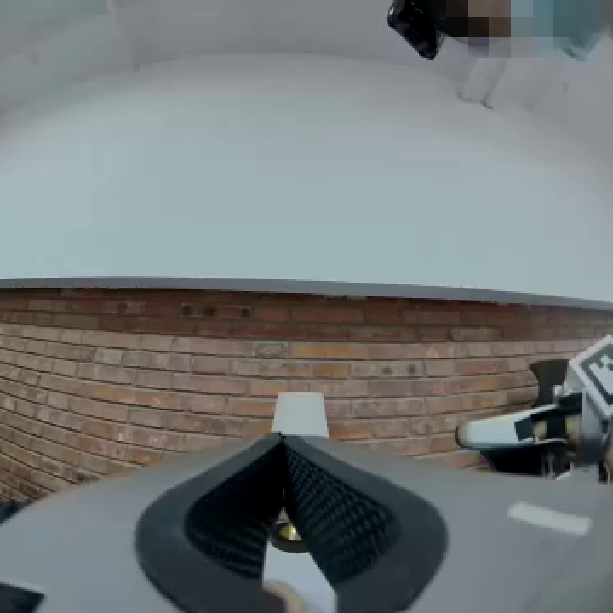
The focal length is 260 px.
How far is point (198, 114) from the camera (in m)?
1.00
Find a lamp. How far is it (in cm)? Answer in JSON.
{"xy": [300, 416], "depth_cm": 56.8}
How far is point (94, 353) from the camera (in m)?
0.78
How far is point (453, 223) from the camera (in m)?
0.76
